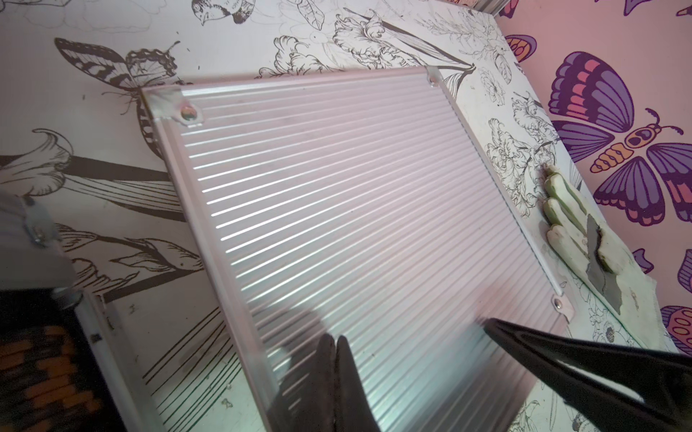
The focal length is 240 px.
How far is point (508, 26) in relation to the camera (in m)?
0.491

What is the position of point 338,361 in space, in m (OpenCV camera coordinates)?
(0.001, 0.045, 0.078)

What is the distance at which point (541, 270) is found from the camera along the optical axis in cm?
16.7

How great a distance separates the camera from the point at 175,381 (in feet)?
0.404

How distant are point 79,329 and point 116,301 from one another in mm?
32

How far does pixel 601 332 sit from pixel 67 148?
0.533 metres

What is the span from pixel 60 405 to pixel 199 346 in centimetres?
5.5

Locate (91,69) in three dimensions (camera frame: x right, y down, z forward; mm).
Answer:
(-151, -83, 150)

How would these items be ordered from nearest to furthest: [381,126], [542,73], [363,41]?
[381,126], [363,41], [542,73]

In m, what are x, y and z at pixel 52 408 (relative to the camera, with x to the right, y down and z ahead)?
(-0.090, 0.059, 0.077)

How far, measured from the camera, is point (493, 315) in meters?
0.138

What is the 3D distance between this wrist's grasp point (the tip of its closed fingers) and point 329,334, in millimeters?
6

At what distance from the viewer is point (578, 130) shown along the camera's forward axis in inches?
17.45

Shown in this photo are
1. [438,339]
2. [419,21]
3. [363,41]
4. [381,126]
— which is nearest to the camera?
[438,339]

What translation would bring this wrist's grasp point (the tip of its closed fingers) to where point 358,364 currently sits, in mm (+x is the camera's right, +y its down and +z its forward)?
(10, 8, 4)

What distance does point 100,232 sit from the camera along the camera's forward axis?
5.05 inches

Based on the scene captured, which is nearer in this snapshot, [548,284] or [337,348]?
[337,348]

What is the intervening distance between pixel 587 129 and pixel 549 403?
0.448 meters

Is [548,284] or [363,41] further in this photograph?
[363,41]

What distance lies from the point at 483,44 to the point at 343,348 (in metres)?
0.521

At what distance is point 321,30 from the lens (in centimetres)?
25.0

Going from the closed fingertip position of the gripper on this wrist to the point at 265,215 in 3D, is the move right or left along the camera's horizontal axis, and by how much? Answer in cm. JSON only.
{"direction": "left", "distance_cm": 2.9}

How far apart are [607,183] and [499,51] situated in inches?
11.41

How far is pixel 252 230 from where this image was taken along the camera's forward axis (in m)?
0.098

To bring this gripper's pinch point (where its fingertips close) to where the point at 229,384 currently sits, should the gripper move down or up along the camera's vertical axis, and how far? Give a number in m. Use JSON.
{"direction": "down", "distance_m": 0.038}

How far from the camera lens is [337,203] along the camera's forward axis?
0.118m

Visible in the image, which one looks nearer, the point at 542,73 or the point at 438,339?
the point at 438,339
